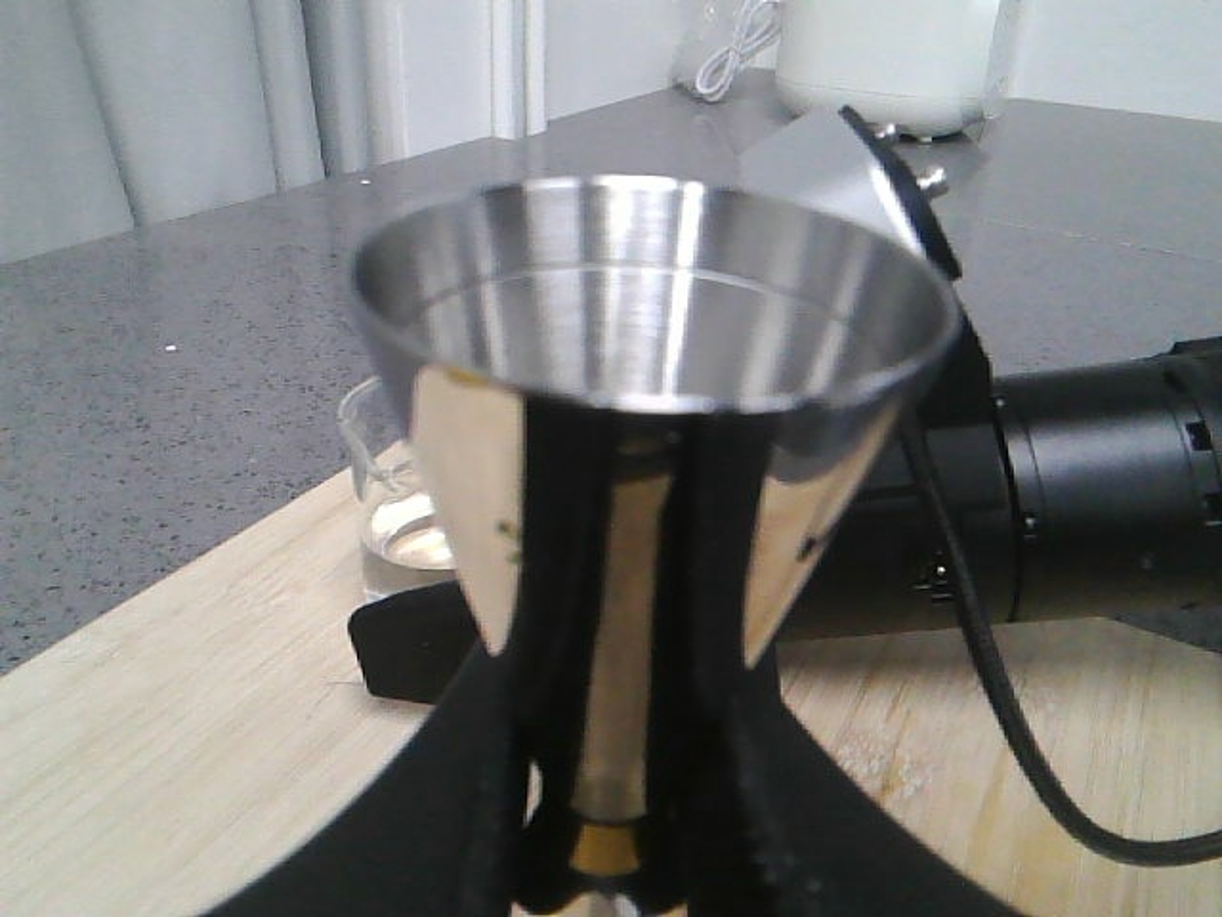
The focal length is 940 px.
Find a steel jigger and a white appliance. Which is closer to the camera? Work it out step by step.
Steel jigger: pixel (652, 377), depth ~ 10.9 cm
White appliance: pixel (919, 65), depth ~ 84.0 cm
Depths: 10.9 < 84.0
Closer to the camera: steel jigger
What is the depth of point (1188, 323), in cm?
51.2
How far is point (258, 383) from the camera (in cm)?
40.5
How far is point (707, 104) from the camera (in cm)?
100.9
